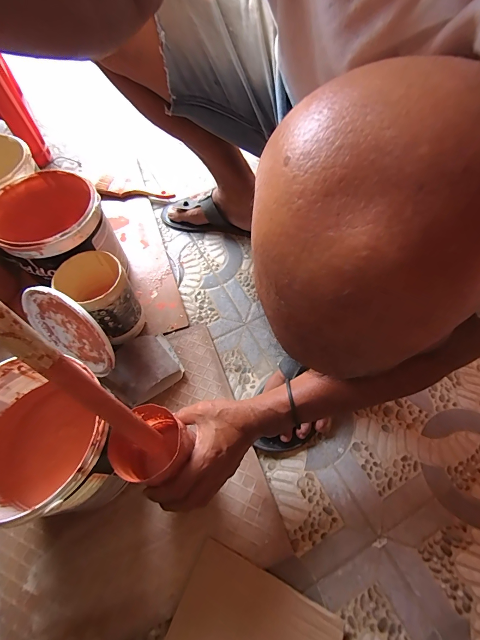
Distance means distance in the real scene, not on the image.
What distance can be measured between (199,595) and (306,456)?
0.236m

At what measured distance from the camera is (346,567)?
42.9 cm

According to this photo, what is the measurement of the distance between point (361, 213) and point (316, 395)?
316 millimetres

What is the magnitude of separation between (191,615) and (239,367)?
1.147 feet

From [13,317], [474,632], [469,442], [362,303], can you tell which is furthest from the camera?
[469,442]

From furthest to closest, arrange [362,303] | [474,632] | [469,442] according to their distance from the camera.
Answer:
[469,442] > [474,632] > [362,303]

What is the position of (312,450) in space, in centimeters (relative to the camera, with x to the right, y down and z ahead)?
(11.9, 21.5, 50.4)

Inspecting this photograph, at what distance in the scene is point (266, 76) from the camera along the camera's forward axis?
42.5 centimetres

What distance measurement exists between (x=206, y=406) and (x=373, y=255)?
1.120ft

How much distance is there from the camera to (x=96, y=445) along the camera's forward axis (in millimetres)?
333

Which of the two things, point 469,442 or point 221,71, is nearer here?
point 221,71

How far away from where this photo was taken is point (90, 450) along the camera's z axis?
32.9 cm

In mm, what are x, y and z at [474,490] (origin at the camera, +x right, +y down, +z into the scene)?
(361, 263, 472)

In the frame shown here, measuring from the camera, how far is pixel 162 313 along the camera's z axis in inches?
24.38

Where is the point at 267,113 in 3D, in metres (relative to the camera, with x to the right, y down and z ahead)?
(0.040, -0.302, 0.447)

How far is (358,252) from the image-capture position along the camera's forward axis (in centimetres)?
9.3

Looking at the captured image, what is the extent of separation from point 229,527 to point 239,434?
0.172m

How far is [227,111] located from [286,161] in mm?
454

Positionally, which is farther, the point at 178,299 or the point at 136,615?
the point at 178,299

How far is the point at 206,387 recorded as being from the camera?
21.61 inches

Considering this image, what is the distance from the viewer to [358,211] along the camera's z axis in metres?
0.092

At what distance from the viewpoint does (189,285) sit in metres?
0.661

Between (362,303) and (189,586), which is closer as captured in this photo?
(362,303)
